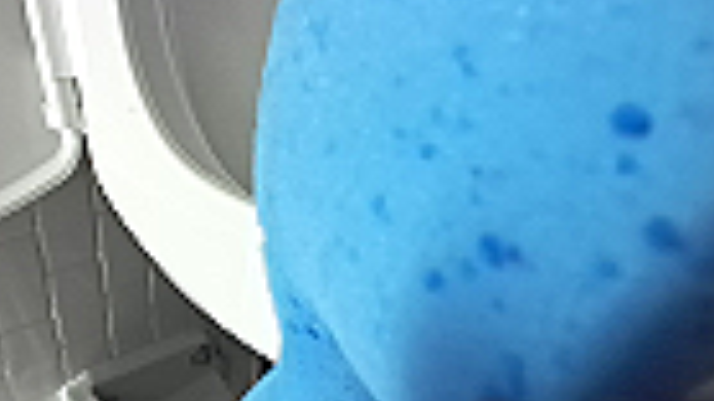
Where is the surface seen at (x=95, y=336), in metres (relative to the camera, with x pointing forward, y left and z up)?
(0.818, 0.481, -0.250)

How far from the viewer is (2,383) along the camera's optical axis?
0.726m

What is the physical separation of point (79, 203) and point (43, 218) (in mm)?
52

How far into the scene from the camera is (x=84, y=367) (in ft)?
2.713

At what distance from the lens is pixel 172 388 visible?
0.962 metres

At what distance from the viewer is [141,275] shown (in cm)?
83.2

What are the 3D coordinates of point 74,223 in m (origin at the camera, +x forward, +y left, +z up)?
(0.704, 0.448, -0.036)

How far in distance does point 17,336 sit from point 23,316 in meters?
0.039

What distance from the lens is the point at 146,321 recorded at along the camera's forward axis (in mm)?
889

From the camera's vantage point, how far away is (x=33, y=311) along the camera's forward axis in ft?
2.344

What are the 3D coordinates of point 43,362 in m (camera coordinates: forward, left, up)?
(0.764, 0.538, -0.278)

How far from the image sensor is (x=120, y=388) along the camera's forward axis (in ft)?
2.836

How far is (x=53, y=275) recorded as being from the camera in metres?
0.715

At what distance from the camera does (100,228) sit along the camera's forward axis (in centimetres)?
73.8
